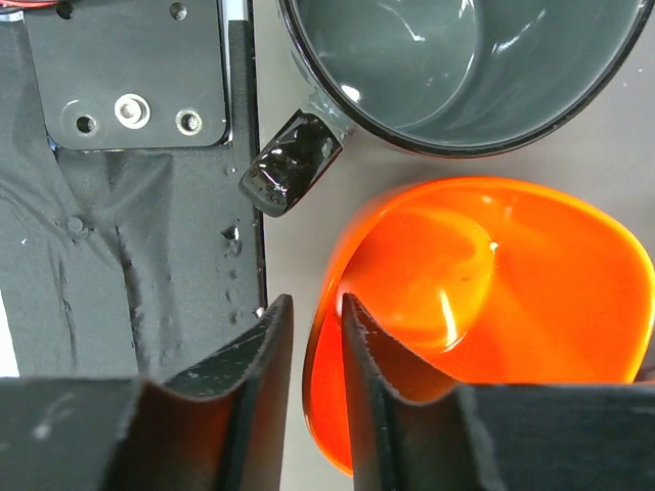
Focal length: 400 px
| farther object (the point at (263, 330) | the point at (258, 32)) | the point at (258, 32) |
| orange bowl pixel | (481, 297) |
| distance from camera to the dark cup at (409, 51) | 16.5 centimeters |
